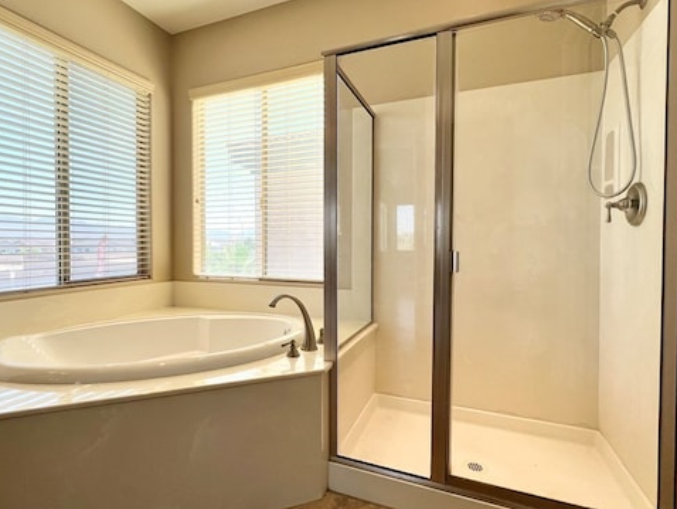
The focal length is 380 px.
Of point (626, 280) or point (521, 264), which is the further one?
point (521, 264)

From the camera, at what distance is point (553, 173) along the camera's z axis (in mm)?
2001

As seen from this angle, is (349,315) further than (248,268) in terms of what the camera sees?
No

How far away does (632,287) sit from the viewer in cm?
163

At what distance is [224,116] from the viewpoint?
2631 mm

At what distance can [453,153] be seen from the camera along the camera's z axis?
154 cm

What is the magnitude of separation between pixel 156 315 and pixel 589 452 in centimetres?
250

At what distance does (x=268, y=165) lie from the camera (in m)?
2.53

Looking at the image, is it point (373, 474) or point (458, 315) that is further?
point (458, 315)

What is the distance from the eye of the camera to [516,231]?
82.7 inches

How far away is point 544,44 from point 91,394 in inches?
97.8

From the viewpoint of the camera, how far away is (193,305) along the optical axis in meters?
2.72

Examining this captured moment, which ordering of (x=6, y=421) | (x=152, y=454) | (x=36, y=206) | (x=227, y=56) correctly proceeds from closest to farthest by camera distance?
(x=6, y=421), (x=152, y=454), (x=36, y=206), (x=227, y=56)

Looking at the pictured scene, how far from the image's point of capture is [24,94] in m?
1.79

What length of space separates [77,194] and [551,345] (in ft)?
9.12

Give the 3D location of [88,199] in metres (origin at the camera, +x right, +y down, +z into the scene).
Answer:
(-1.52, -0.34, 2.16)

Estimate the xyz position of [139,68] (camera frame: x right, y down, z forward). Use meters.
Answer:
(-1.37, -1.27, 2.45)

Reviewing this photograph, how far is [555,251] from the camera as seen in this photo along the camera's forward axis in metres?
2.03

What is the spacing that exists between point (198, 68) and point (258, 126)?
677 millimetres

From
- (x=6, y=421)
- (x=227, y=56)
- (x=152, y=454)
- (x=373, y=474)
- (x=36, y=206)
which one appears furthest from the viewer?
(x=227, y=56)

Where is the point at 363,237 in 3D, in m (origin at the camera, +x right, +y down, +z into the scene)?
(0.14, -0.10, 2.20)

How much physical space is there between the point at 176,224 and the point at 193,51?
4.19 ft

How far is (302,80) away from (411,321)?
1.68 meters
